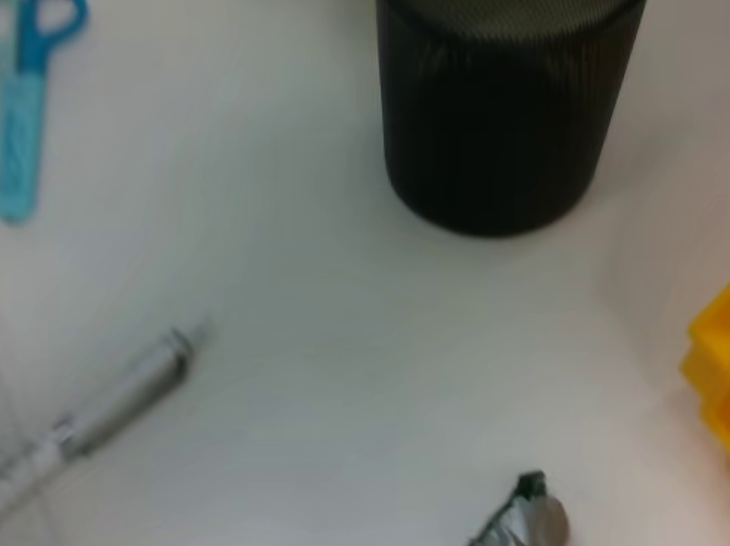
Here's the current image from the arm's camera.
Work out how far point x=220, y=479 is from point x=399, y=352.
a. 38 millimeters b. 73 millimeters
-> b
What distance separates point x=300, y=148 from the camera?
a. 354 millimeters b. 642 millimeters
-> a
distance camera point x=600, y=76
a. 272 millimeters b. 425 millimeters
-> a
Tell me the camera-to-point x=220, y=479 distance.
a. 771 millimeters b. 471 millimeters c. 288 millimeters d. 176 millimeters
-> c
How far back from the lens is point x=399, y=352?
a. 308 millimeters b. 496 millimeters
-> a
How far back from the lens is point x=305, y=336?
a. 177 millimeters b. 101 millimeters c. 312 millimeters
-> c
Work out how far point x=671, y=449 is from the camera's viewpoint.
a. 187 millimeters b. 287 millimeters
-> b
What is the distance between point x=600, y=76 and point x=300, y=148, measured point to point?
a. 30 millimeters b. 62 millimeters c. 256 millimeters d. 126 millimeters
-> d
